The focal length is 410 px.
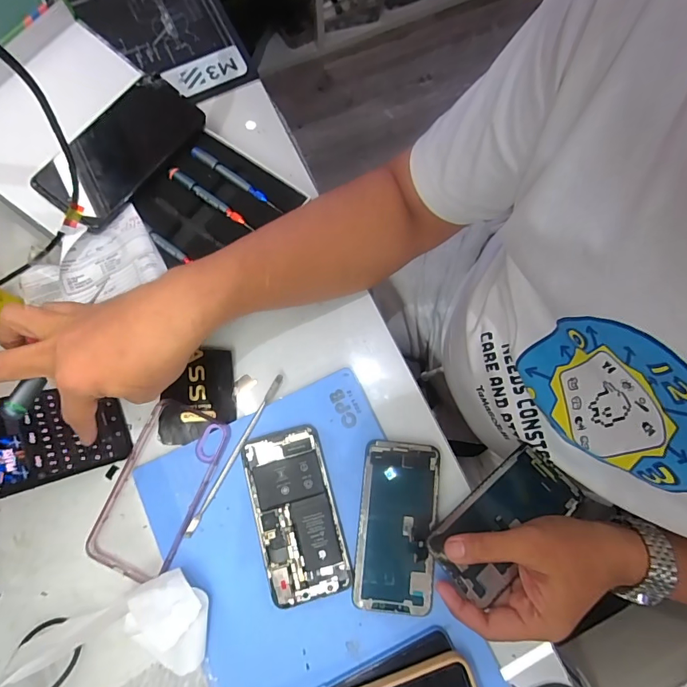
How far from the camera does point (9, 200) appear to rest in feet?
1.283

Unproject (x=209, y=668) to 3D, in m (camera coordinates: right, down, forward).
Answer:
(-0.111, 0.269, 0.340)

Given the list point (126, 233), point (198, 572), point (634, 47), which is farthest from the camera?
point (126, 233)

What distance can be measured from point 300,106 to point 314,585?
4.760 ft

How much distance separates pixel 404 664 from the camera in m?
0.334

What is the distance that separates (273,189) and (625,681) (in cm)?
57.4

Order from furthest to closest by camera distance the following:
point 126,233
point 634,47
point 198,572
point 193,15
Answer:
point 193,15 > point 126,233 > point 198,572 > point 634,47

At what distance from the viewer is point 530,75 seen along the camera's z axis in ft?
0.871

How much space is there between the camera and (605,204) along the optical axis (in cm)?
24.1

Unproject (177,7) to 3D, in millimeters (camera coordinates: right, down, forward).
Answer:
(-204, -412, 504)

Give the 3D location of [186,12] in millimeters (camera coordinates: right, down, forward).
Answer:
(-193, -405, 504)

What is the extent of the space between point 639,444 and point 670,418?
3.0cm

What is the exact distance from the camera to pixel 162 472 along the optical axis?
14.76 inches

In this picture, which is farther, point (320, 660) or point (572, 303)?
point (320, 660)

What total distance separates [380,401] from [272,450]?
0.370 ft

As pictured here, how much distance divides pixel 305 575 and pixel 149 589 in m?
0.123

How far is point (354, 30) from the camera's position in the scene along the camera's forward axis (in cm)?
144.3

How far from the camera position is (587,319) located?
27.8 cm

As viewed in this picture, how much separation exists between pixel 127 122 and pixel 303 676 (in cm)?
53.3

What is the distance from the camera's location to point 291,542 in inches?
14.08

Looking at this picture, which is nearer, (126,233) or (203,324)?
(203,324)

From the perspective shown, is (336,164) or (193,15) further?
(336,164)

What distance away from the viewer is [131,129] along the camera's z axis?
0.412 m
